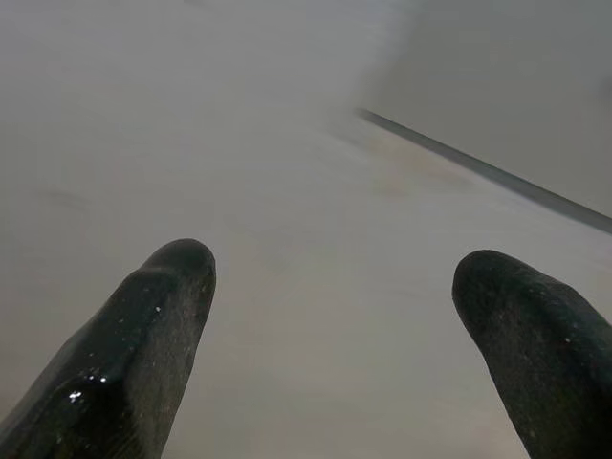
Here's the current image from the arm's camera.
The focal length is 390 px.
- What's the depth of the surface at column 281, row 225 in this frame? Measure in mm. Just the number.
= 376
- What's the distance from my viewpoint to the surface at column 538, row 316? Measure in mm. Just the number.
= 70
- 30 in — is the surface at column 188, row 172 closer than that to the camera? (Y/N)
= Y
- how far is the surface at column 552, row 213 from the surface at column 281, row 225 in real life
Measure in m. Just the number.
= 0.259
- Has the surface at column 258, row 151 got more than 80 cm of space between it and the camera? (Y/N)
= N
